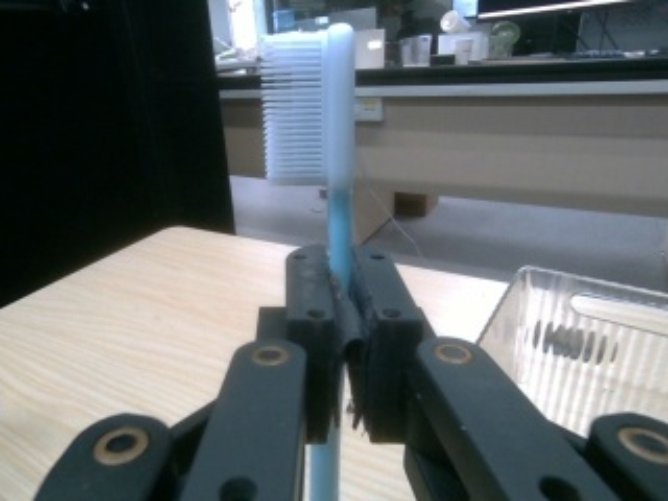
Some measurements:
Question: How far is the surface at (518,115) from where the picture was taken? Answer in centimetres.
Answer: 145.5 cm

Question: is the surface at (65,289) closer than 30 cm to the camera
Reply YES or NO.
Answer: NO

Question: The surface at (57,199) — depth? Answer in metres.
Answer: 1.273 m

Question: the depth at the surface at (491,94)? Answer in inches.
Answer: 56.4 in

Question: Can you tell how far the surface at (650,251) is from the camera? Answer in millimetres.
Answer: 1917 mm

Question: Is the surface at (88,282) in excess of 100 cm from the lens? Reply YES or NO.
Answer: NO

